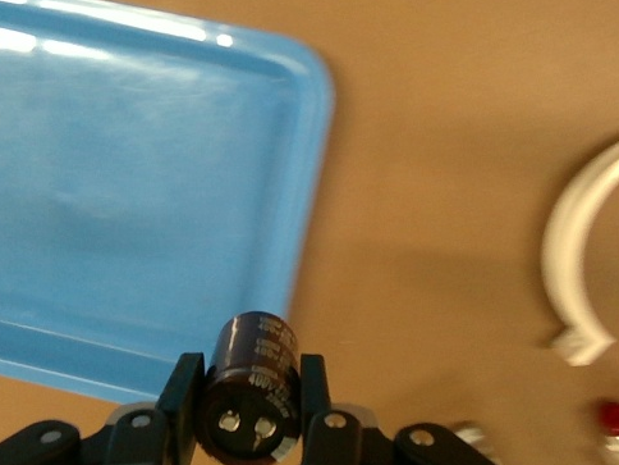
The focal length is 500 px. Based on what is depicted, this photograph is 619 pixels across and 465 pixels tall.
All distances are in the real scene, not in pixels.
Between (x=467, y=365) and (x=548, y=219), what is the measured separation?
4.63 inches

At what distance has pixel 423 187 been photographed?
330 mm

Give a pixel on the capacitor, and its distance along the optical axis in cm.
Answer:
(248, 387), 13.3 cm

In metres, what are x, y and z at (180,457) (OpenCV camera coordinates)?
(-0.033, 0.058, 0.128)

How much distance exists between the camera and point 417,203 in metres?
0.333

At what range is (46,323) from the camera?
36.2cm

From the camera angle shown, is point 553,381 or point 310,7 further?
point 553,381

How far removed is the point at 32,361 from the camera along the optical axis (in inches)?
13.59

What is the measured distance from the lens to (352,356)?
36.7 cm

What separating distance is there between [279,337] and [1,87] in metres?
0.280

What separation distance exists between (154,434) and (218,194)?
0.762 ft

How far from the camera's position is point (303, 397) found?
0.135 meters

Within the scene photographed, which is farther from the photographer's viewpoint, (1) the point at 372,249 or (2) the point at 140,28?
(1) the point at 372,249

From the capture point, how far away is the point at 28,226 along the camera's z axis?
1.118 feet

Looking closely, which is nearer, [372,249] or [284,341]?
[284,341]

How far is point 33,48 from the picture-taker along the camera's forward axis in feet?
1.004

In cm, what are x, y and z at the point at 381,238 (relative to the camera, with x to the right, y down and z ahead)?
(4.9, 0.4, 34.1)

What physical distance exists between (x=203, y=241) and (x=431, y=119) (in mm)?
172
